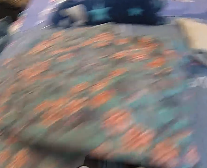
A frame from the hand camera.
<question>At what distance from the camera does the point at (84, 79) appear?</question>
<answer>0.168 m</answer>
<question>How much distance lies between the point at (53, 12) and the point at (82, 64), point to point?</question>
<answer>0.364 m</answer>
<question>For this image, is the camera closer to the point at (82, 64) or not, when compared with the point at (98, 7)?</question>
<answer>Yes</answer>
